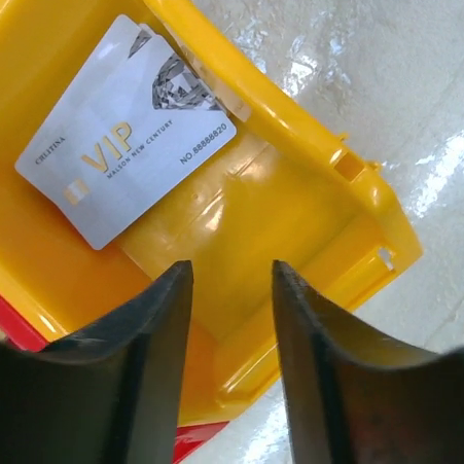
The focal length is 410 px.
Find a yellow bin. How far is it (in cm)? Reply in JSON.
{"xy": [284, 193], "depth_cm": 20.3}
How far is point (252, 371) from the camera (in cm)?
17.6
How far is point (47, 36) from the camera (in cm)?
15.2
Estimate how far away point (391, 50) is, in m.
0.189
